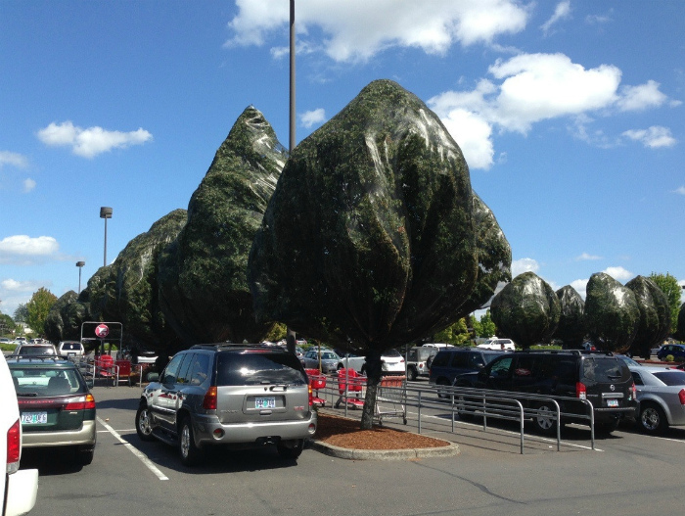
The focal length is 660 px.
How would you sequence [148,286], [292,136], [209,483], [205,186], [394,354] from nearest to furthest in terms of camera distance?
1. [209,483]
2. [292,136]
3. [205,186]
4. [148,286]
5. [394,354]

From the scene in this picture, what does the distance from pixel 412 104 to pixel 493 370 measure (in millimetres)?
7225

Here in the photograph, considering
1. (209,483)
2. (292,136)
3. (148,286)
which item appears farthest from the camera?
(148,286)

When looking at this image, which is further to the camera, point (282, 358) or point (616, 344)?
point (616, 344)

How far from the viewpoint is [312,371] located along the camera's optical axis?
21703mm

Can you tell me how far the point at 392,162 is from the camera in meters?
11.0

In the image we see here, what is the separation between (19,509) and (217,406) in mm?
4134

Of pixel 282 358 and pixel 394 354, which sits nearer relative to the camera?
pixel 282 358

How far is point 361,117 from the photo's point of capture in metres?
11.2

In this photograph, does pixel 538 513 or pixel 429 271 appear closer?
pixel 538 513

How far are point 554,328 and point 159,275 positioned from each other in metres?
26.7

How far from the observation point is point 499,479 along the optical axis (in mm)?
9023

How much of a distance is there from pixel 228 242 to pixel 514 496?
419 inches

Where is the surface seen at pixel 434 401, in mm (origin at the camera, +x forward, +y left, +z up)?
(13977, -1969, -3063)

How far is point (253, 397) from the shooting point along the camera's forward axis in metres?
9.20

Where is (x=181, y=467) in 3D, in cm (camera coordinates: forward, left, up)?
(952, 234, -304)

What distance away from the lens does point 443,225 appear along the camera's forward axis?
11062mm

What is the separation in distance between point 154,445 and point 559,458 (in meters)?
6.92

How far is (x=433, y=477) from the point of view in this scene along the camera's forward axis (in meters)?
9.09

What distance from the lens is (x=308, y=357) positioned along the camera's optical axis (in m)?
40.2

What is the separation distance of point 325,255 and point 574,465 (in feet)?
16.9

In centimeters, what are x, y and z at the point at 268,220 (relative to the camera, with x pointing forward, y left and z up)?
(1218, 137, 69)

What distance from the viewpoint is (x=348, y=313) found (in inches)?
452
